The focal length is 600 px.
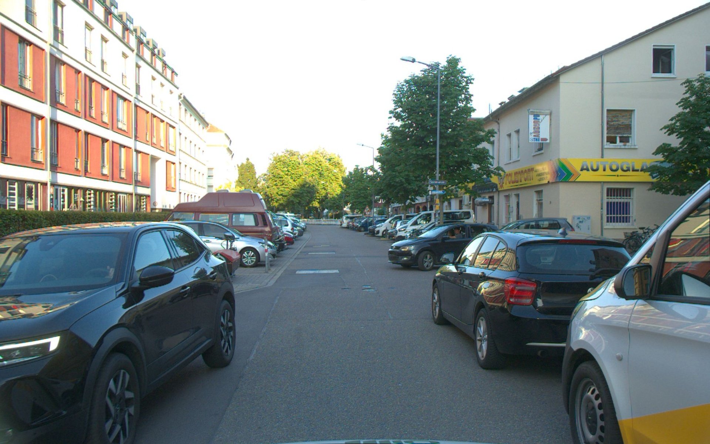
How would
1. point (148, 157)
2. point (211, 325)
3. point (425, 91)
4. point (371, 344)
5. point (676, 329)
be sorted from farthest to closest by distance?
1. point (148, 157)
2. point (425, 91)
3. point (371, 344)
4. point (211, 325)
5. point (676, 329)

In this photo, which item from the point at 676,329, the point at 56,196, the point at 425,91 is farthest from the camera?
the point at 56,196

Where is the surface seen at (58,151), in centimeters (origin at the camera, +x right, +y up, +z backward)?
(-1758, 368, -3473)

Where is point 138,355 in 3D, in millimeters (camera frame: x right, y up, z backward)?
(-1538, -903, -4121)

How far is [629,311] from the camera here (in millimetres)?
3391

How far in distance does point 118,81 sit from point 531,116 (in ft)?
100

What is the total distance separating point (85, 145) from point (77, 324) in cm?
3844

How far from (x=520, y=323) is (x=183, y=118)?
6422 cm

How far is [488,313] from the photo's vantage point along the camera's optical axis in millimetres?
6292

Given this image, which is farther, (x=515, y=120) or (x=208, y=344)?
(x=515, y=120)

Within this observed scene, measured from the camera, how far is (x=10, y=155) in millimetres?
29353

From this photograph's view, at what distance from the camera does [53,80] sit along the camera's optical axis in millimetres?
33951

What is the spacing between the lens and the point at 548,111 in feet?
94.6

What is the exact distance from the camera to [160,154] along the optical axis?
5546 centimetres

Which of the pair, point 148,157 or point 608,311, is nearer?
point 608,311

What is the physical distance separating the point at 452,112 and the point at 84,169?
23.9m

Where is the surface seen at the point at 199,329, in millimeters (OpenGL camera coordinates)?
(-1436, -946, -5320)

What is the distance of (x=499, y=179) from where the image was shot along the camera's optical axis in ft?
122

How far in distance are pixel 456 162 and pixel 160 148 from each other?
3444 centimetres

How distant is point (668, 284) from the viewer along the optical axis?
3.11 meters

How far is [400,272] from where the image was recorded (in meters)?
17.5

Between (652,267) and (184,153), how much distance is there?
66.5 m

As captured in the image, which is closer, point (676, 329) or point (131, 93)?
point (676, 329)
